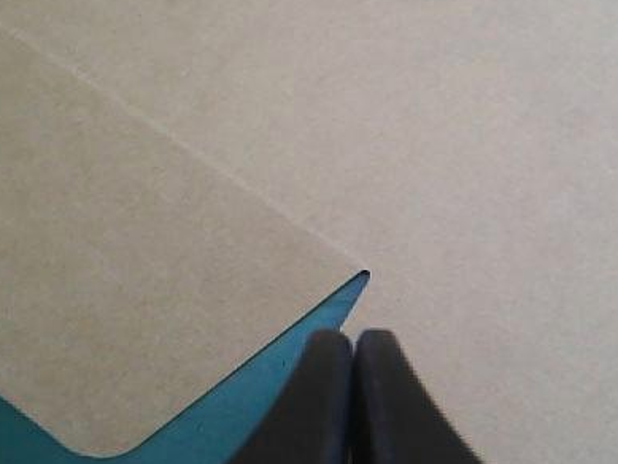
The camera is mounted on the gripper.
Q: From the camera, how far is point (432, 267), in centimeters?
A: It's roughly 25.1 cm from the lens.
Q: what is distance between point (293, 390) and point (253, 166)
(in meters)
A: My estimate is 0.166 m.
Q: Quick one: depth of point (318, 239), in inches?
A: About 10.0 in.
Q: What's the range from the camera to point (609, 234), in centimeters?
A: I'd estimate 25.1 cm.
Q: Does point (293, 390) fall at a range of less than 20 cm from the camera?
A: yep
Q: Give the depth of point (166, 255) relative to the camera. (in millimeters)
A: Roughly 256 mm from the viewpoint.
